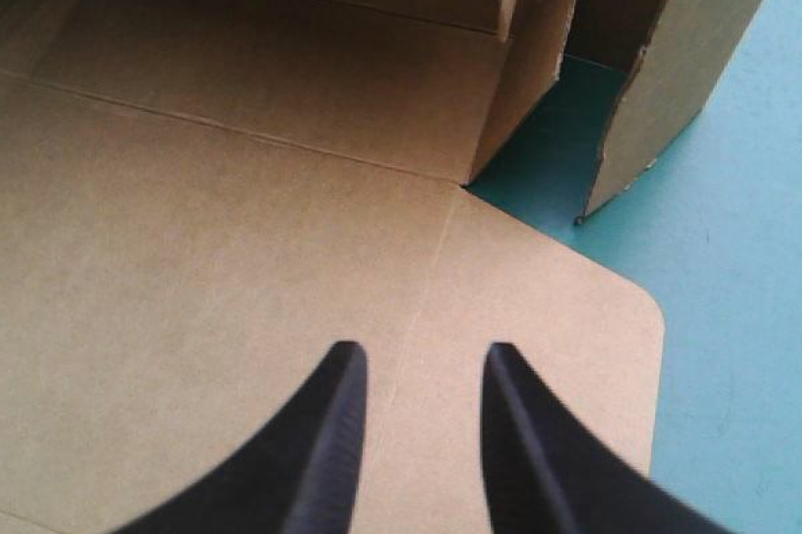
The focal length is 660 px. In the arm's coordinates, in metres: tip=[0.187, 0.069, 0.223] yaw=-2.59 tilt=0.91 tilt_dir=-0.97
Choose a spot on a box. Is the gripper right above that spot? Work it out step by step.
Box: pixel (231, 192)
Going straight down, the gripper lands at: (437, 504)
Gap right in the image ≈ -0.094 m
Gap up in the image ≈ 0.131 m
Image right, in the arm's axes = (cos(yaw), sin(yaw)) = (cos(-2.59), sin(-2.59)) = (-0.852, -0.524)
Image up, in the arm's axes = (-sin(yaw), cos(yaw)) = (0.524, -0.852)
Move = gap right × image right + gap up × image up = -0.094 × (-0.852, -0.524) + 0.131 × (0.524, -0.852) = (0.149, -0.062) m
Goal = tip + move = (0.187, 0.069) + (0.149, -0.062) = (0.336, 0.007) m
Length of the move = √(0.149² + (-0.062)²) = 0.161 m
Lined up (within 0.02 m)? 0.161 ≥ 0.02, so no
